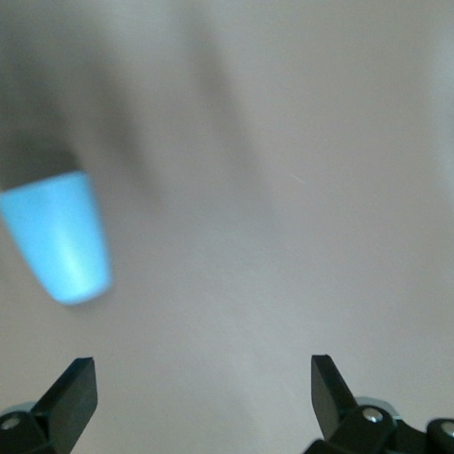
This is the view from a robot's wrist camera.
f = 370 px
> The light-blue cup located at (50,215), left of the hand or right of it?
Easy: left.
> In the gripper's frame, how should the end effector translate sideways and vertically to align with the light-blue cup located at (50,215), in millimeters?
It's 136 mm left and 54 mm up in the gripper's frame.
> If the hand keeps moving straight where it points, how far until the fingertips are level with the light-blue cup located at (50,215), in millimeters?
Estimated 147 mm.
